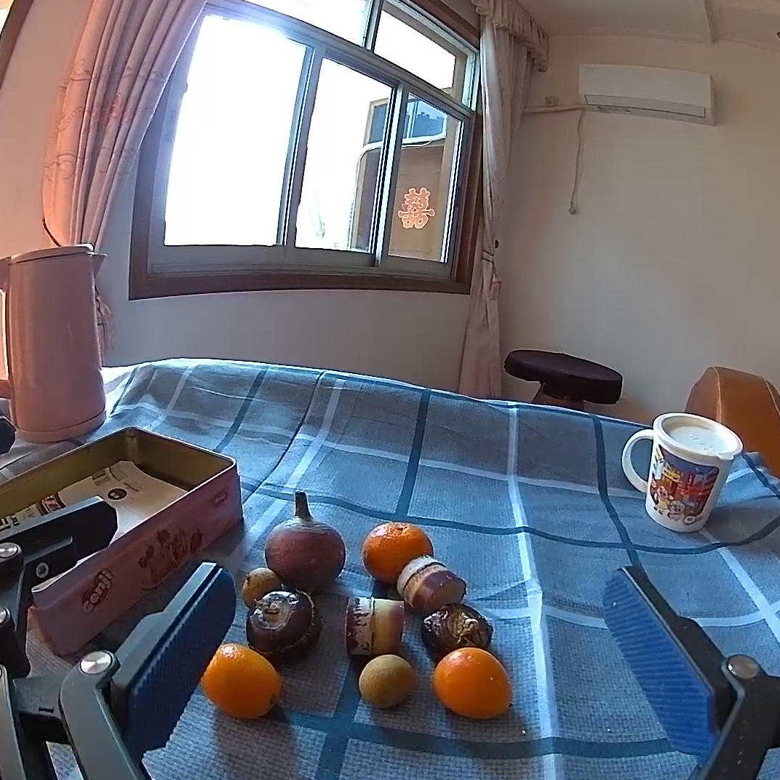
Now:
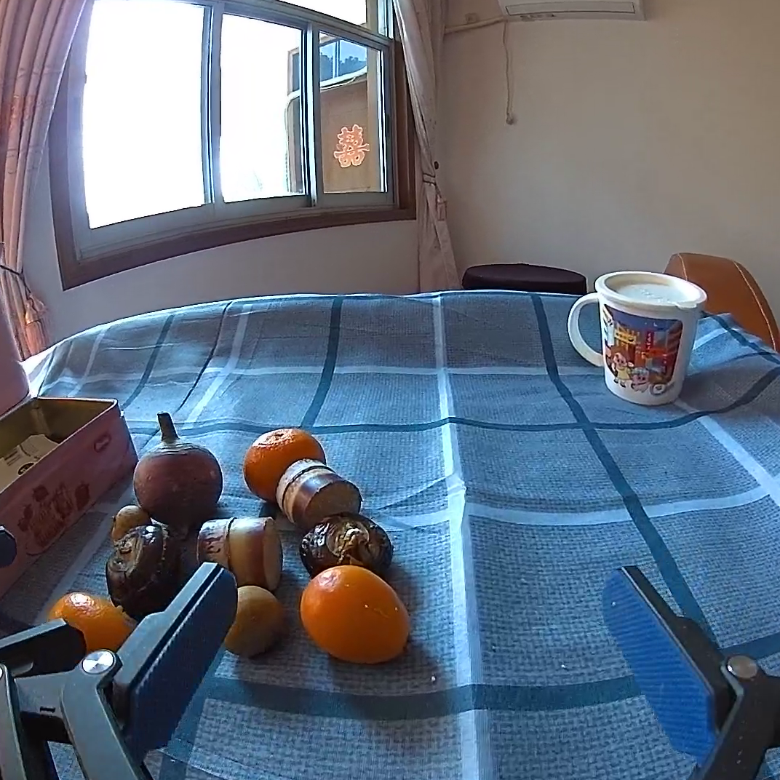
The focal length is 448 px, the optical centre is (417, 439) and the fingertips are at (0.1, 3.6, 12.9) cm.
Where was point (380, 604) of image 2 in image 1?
[499, 678]
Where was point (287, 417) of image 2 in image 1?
[382, 501]
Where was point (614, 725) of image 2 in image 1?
[640, 771]
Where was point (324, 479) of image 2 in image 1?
[444, 575]
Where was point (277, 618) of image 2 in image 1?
[411, 682]
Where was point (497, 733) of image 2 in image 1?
[568, 770]
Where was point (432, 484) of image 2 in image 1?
[514, 585]
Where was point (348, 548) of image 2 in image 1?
[465, 633]
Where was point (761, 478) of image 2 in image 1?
[760, 604]
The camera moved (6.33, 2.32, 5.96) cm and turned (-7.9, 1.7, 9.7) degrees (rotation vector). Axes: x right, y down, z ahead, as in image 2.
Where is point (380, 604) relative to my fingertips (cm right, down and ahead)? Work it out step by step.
In image 1: (499, 678)
Lens distortion: too large to triangulate
Estimated depth: about 14.9 cm
Right of the camera: about -1.3 cm
Down from the camera: about 5.8 cm
Offset = (right, down, depth) - fingertips = (-1.3, 5.8, 14.9) - (0.1, 3.6, 12.9) = (-1.4, 2.2, 2.0) cm
Between the fingers? no
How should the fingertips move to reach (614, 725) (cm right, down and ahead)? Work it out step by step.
In image 1: (640, 771)
Lens distortion: too large to triangulate
Estimated depth: about 12.1 cm
Right of the camera: about 6.8 cm
Down from the camera: about 9.9 cm
Offset = (right, down, depth) - fingertips = (6.8, 9.9, 12.1) - (0.1, 3.6, 12.9) = (6.7, 6.3, -0.8) cm
Between the fingers? no
